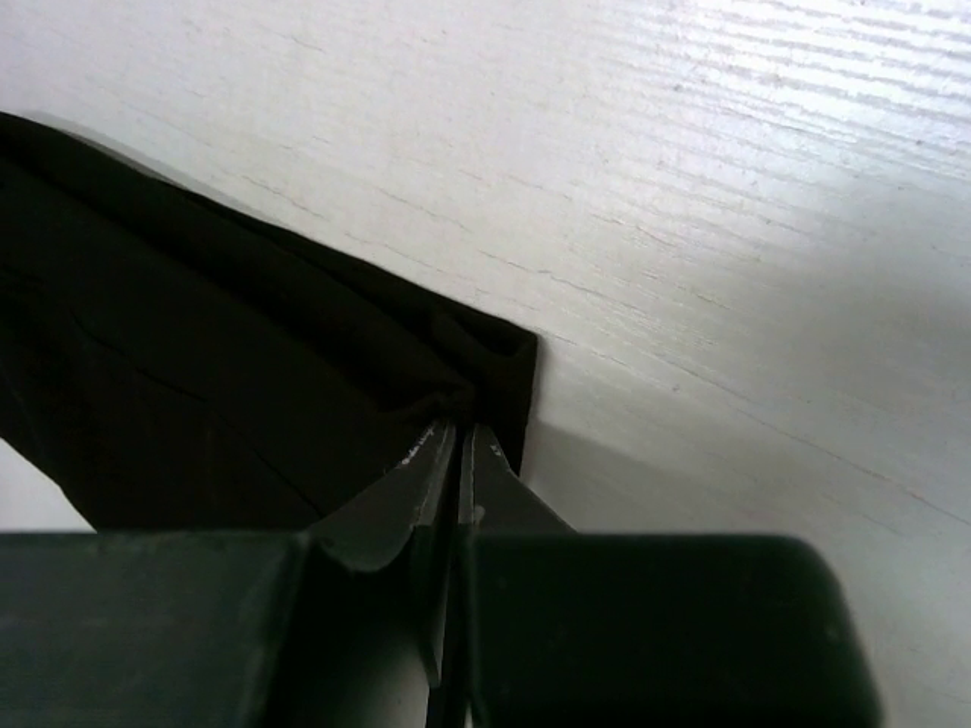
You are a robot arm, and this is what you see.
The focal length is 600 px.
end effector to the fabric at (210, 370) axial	0.06 m
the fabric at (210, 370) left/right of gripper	left
